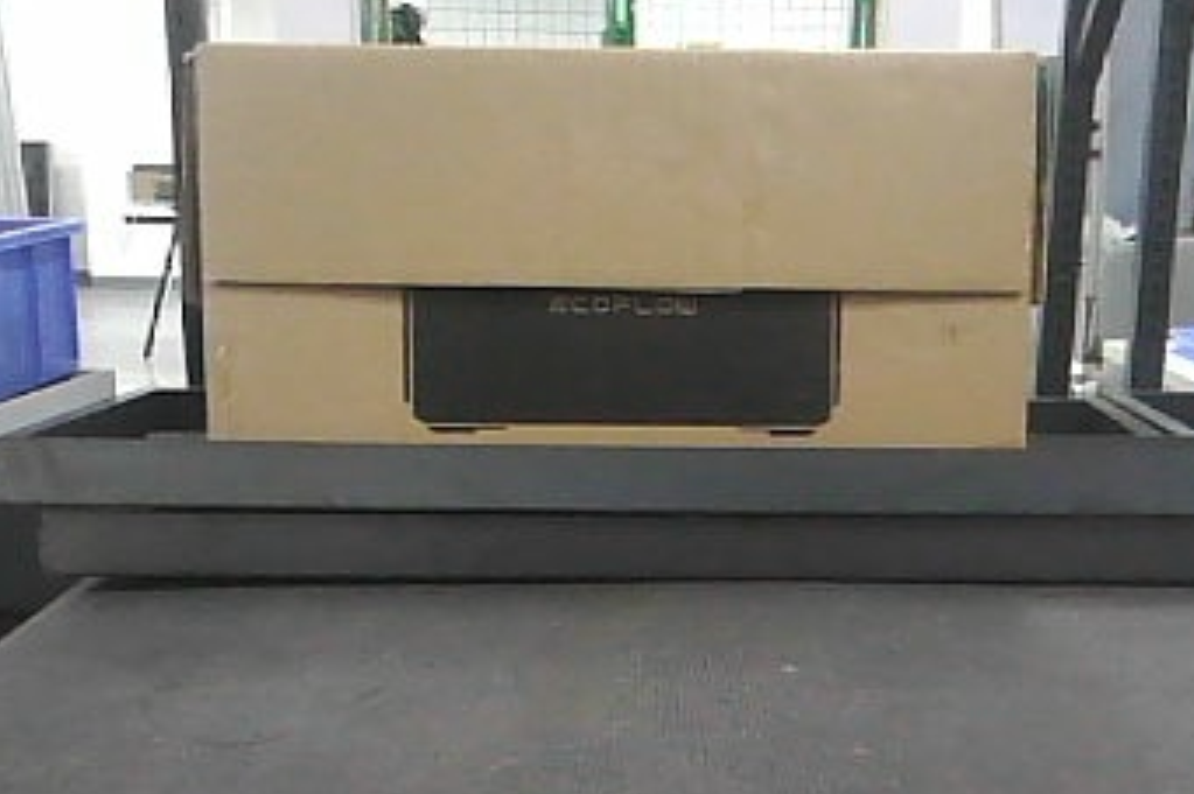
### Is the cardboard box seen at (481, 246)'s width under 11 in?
yes

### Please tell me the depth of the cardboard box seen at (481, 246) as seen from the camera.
36.7 in

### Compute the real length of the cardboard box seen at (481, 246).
17.9 in

